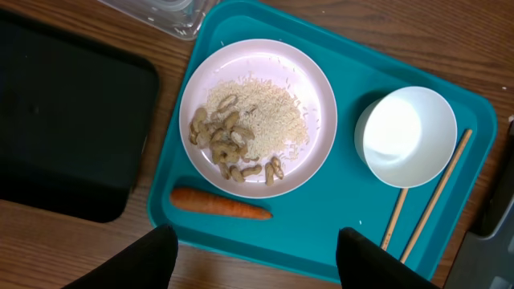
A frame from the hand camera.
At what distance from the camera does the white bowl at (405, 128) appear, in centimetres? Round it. 35 cm
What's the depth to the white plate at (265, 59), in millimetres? 309 mm
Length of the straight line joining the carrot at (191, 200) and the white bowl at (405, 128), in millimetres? 291 mm
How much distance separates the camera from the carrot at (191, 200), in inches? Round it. 12 in
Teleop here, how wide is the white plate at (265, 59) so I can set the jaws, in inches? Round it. 7 in
